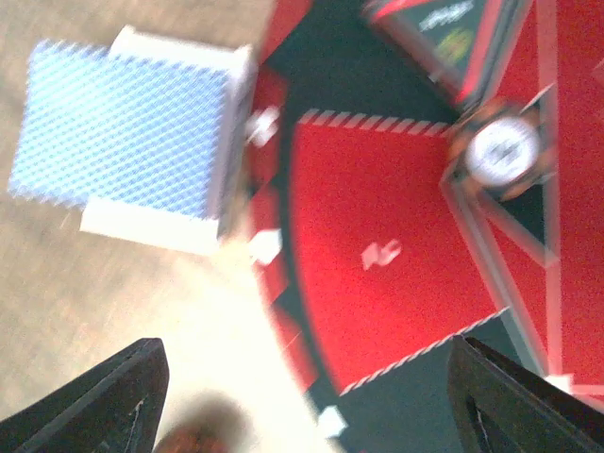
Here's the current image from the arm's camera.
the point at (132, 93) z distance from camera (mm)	149
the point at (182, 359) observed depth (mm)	193
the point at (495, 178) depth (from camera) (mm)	160
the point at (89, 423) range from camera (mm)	63
